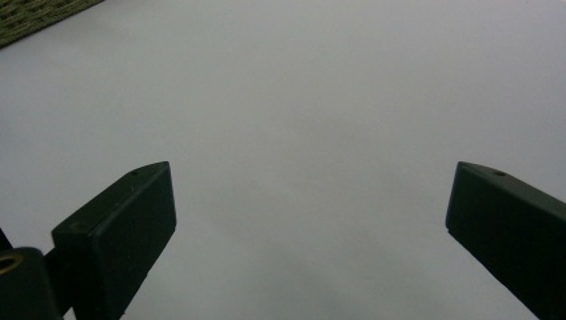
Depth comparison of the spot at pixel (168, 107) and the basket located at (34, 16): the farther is the basket located at (34, 16).
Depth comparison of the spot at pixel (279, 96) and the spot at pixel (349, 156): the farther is the spot at pixel (279, 96).
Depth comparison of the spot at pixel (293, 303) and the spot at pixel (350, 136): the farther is the spot at pixel (350, 136).
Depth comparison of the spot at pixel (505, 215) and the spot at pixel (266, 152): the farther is the spot at pixel (266, 152).
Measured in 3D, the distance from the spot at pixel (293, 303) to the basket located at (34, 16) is 41.7 centimeters.
